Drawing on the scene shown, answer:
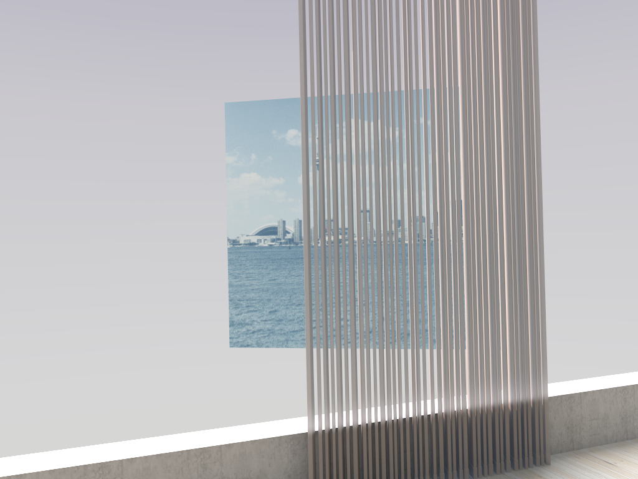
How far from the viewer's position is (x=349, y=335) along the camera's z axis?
31879 millimetres

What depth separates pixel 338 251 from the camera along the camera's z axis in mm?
2080

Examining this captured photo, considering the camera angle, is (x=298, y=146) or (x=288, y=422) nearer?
(x=288, y=422)

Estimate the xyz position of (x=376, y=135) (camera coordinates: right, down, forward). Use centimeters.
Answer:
(22, -40, 213)

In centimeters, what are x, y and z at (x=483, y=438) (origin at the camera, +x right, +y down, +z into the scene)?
(68, 82, 228)

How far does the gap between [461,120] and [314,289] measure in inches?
1186

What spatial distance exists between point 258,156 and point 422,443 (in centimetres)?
3141

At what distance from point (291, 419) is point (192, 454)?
17.8 inches

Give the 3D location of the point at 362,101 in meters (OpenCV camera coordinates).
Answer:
(0.17, -0.53, 2.11)

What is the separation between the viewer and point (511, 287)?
234 centimetres

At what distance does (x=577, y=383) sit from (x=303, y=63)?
2018 mm

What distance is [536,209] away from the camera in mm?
2445

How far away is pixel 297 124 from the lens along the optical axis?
107 ft

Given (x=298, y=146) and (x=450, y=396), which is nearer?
(x=450, y=396)

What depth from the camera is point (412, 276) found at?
2.17 m

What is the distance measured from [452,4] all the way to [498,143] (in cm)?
60

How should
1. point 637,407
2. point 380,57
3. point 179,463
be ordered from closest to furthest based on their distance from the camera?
point 179,463
point 380,57
point 637,407

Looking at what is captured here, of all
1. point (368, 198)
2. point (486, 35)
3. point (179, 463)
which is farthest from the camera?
point (368, 198)

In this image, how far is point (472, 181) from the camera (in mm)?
2280

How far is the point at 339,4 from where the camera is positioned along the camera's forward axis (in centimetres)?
209

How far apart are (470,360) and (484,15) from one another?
1.44 m

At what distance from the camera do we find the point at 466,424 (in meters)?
2.24

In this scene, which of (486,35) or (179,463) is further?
(486,35)
